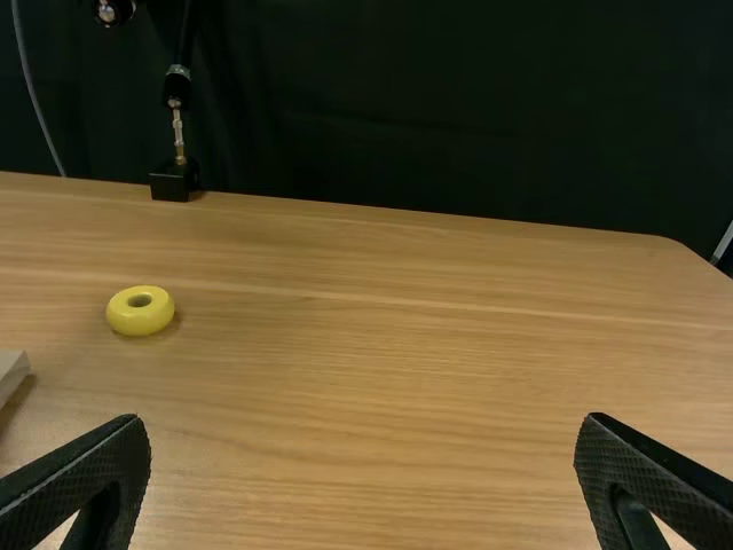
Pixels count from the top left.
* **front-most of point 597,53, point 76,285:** point 76,285
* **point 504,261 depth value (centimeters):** 51.8
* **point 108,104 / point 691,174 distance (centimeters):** 90.3
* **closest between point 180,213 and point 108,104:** point 180,213
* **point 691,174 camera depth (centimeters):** 69.3
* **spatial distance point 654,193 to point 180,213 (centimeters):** 71.8
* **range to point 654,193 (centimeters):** 71.1
